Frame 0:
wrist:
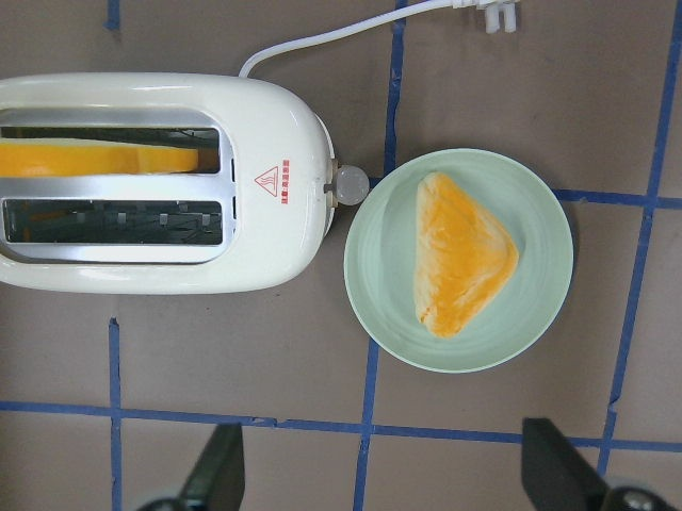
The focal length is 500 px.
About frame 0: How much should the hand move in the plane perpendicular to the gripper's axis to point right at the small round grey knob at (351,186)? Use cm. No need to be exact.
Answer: left 1 and up 8
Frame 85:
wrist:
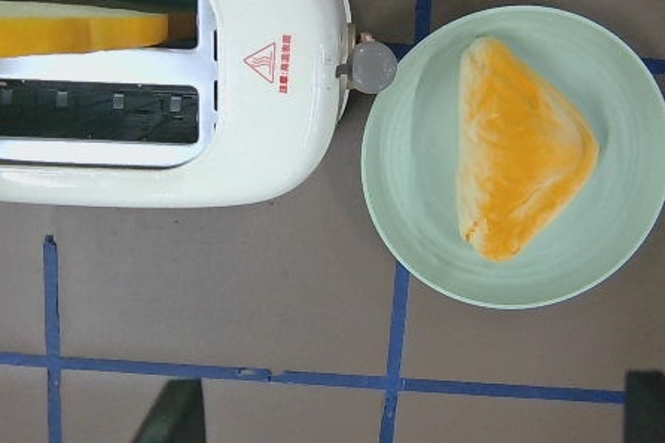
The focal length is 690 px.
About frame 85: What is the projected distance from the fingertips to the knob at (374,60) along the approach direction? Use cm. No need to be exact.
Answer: 17
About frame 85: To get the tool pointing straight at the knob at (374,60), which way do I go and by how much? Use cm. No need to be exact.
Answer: left 1 and up 8
